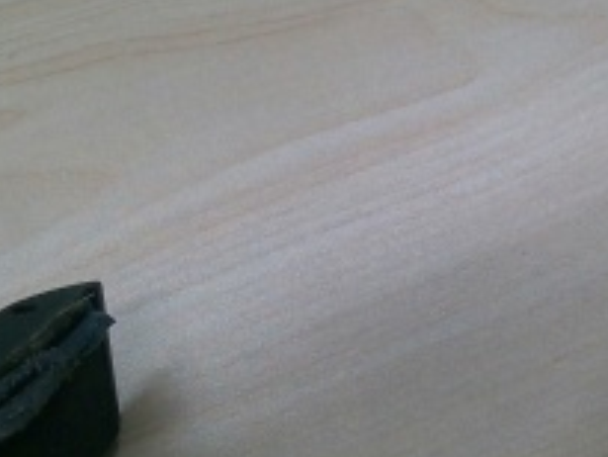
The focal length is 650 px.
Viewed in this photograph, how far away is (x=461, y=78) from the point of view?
0.132 m

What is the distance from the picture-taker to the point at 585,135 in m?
0.123

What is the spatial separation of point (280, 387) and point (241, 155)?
0.152 feet

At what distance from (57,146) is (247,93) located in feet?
0.125

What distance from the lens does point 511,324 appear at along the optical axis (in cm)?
10.5

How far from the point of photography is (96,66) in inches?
5.55

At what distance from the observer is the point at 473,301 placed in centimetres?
10.8

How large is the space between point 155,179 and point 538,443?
0.271ft

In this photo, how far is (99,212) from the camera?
0.404 ft

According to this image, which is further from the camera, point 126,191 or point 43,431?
point 126,191

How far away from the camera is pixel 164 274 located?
0.380ft

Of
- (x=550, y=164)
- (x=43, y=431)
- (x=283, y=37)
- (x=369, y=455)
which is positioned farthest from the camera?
(x=283, y=37)

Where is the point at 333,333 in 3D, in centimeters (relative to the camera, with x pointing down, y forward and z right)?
(1.8, 10.8, 0.5)

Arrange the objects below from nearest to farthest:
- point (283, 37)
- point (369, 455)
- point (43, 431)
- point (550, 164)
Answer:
point (43, 431)
point (369, 455)
point (550, 164)
point (283, 37)

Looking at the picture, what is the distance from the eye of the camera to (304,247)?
0.116 metres

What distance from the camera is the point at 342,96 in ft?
0.432

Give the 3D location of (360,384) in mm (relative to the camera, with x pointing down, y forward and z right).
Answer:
(25, 103, 9)

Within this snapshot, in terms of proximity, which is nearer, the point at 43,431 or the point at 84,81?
the point at 43,431

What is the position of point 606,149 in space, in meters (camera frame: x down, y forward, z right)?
(-0.015, 0.121, 0.059)

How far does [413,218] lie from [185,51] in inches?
2.42

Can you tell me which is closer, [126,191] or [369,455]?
[369,455]

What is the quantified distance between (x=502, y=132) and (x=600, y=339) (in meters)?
0.045

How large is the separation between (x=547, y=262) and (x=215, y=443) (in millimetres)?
64
